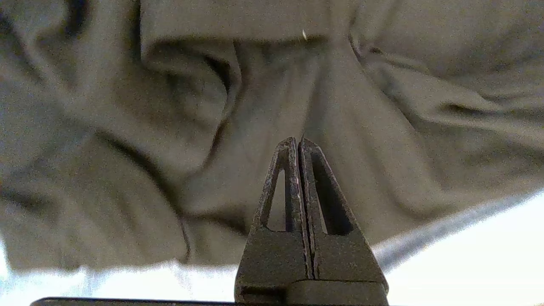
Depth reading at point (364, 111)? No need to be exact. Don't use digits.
eighteen centimetres
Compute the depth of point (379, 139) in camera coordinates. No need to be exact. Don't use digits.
nineteen centimetres
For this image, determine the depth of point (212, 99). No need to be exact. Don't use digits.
seventeen centimetres
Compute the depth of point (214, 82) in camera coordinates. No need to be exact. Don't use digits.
seventeen centimetres
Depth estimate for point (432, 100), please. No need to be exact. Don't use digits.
nineteen centimetres
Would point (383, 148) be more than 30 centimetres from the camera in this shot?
no
